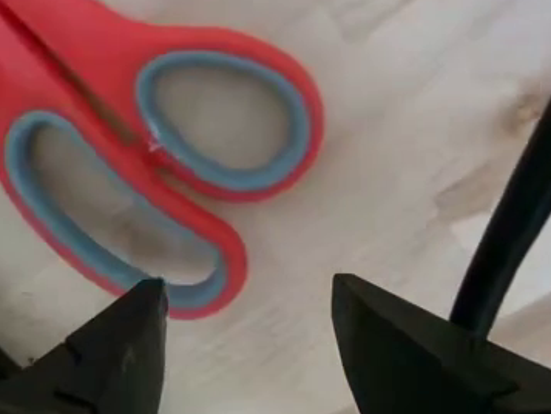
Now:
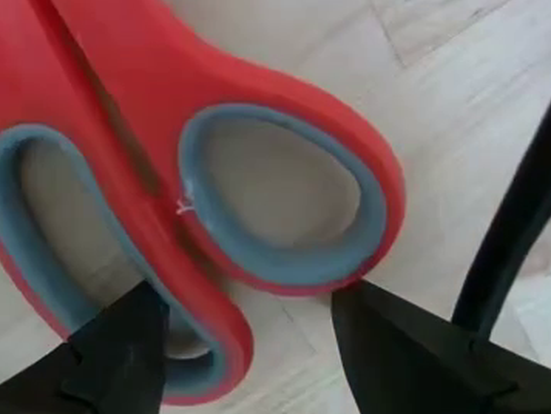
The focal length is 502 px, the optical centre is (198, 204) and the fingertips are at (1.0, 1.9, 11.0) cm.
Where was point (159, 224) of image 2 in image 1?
[145, 166]
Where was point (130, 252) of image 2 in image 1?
[131, 194]
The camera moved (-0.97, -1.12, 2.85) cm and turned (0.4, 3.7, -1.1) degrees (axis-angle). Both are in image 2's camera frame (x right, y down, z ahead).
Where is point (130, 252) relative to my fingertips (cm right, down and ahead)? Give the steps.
Match in image 1: (131, 194)
Lens distortion: small
With the camera's turn undone = (131, 194) rotated by (-0.4, -3.7, 1.1) degrees = (98, 196)
Disparity in y = 196 - 252 = -56 px
Pixels from centre = 196 - 204 = -8 px
Depth = (focal length × move down - pixels from centre × move ahead) / disparity = (502 × (-1.12) - (-8) × 2.85) / (-56) = (-562.24 - (-22.8)) / (-56) = -539.44 / (-56) = 9.6 cm
Right of the camera = (x - centre x) × depth / focal length = (130 - 198) × 9.6 / 502 = -1.3 cm
Down from the camera = (y - centre y) × depth / focal length = (252 - 204) × 9.6 / 502 = 0.9 cm
From the fingertips = (right, down, depth) - fingertips = (-1.3, 0.9, 9.6) - (1.0, 1.9, 11.0) = (-2.3, -1.0, -1.4) cm
Would the fingertips close on that exact spot? maybe
